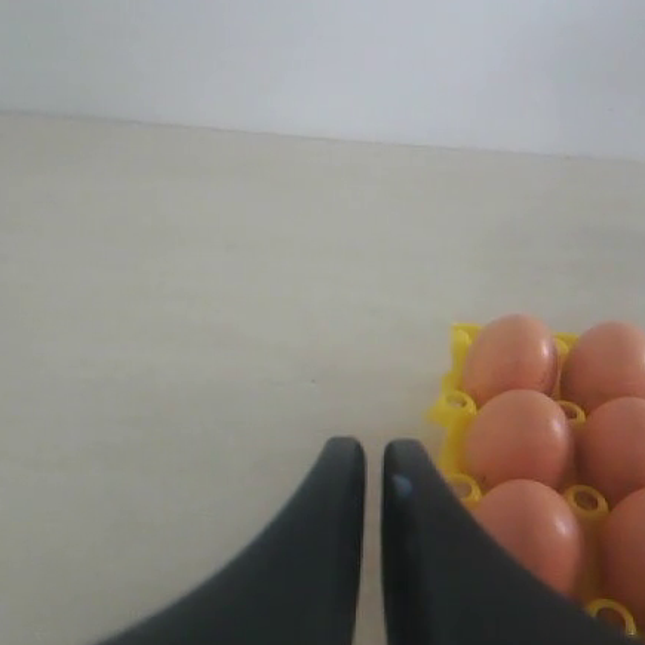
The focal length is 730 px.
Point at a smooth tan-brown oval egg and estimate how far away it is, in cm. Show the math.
Location: (518, 438)
Edge pixels: (464, 439), (571, 439)
Apparent size = 571 - 464 = 107 px
Actual size ≈ 4.1 cm
Depth = focal length * actual size / apparent size = 730 * 4.1 / 107 = 28.0 cm
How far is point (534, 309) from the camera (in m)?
0.47
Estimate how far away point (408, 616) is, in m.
0.07
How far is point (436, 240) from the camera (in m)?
0.53
